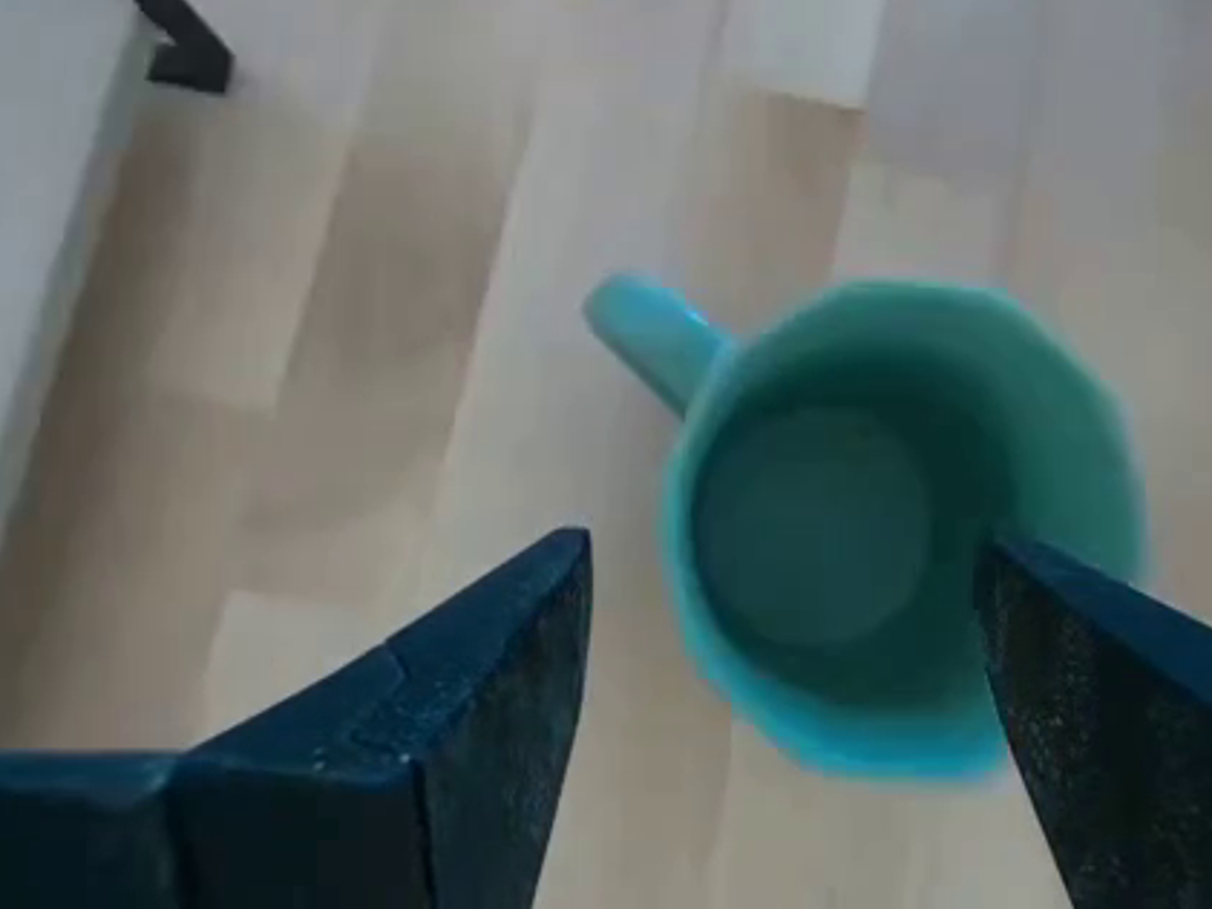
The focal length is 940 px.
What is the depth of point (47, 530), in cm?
24.0
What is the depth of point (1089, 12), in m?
0.283
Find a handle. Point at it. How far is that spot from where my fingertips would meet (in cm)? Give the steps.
Where the fingertips would meet: at (779, 562), depth ≈ 11.0 cm
Handle: at (643, 337), depth ≈ 18.3 cm
Ahead = object depth - fingertip depth = 18.3 - 11.0 = 7.3 cm
Right of the fingertips ≈ -2.0 cm
Down from the fingertips ≈ -3.1 cm
Distance = sqrt(ahead^2 + right^2 + down^2) = sqrt(7.3^2 + (-2.0)^2 + (-3.1)^2) = 8.2 cm
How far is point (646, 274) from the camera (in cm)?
26.2
